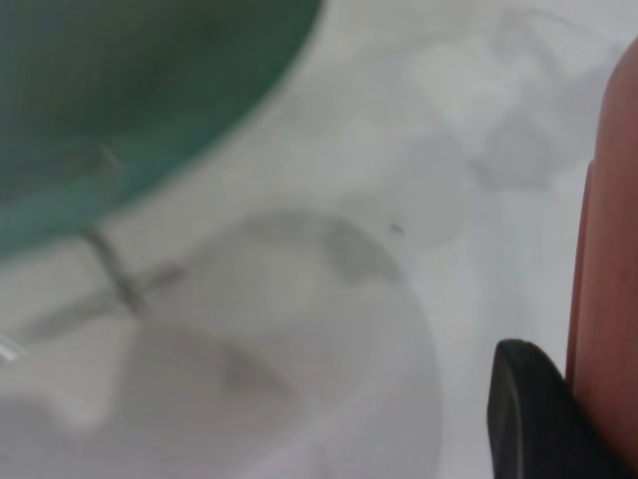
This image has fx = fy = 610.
**Question:** The spot at pixel [157, 208] and the spot at pixel [469, 321]: how much farther off is the second one?
**Answer:** 3.2 inches

**Question:** Now find how far the spot at pixel [443, 277] is from the spot at pixel [53, 216].
**Answer:** 8.6 inches

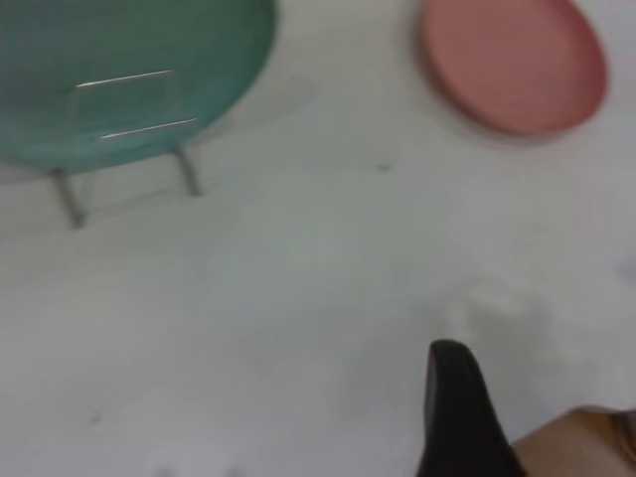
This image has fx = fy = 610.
**Question:** The spot at pixel [620, 420] and the spot at pixel [457, 23]: how much farther off is the second one?
**Answer:** 3.6 inches

**Question:** Now find how far the spot at pixel [249, 52] is from the spot at pixel [157, 369].
**Answer:** 8.7 inches

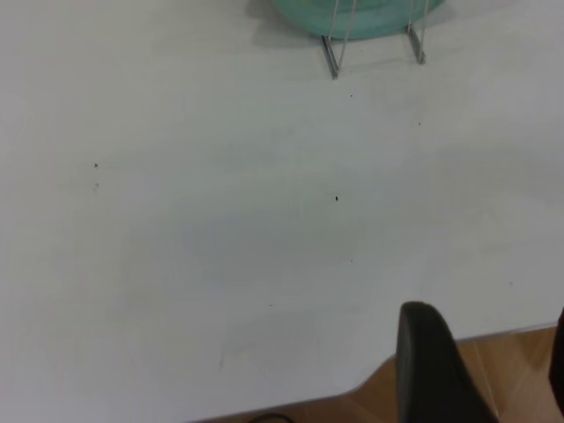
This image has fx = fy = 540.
**Question:** The spot at pixel [302, 401] and the spot at pixel [540, 403]: how much farther off is the second one?
**Answer:** 29.6 inches

**Question:** Now find how far the spot at pixel [302, 401] is from the spot at pixel [32, 12].
**Answer:** 18.6 inches

